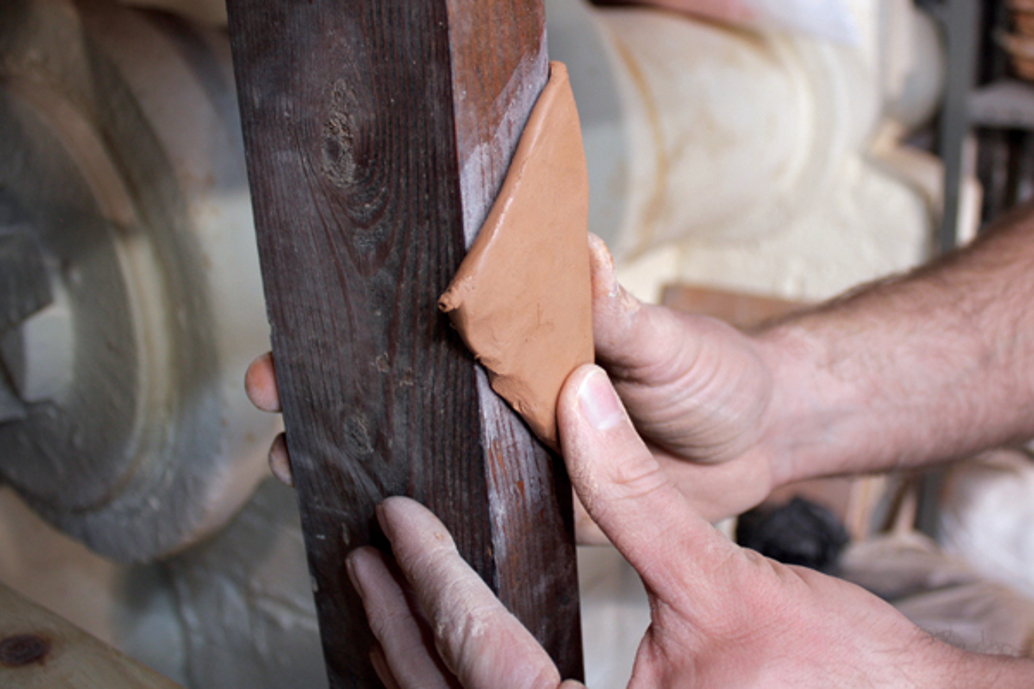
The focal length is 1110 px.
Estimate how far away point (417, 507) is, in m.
0.345
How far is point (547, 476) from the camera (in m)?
0.357
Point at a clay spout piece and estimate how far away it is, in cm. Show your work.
Pixel: (531, 266)
Edge pixels: (528, 424), (555, 62)
Span in the image = √((555 − 528)² + (424 − 62)²) = 363 px
Real span ≈ 10.5 cm
Depth = focal length × real span / span in the image = 1110 × 10.5 / 363 = 32.1 cm
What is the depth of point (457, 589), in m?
0.339
